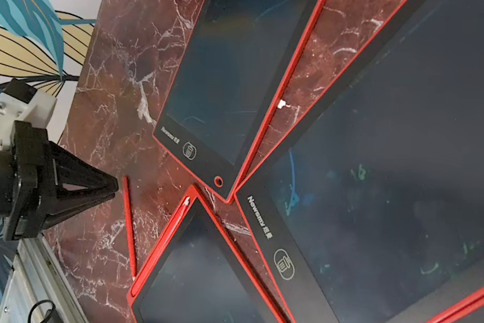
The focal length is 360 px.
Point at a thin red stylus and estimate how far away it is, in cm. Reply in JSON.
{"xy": [125, 189], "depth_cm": 41.4}
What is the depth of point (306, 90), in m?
0.257
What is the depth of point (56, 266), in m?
0.548
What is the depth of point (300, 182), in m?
0.246
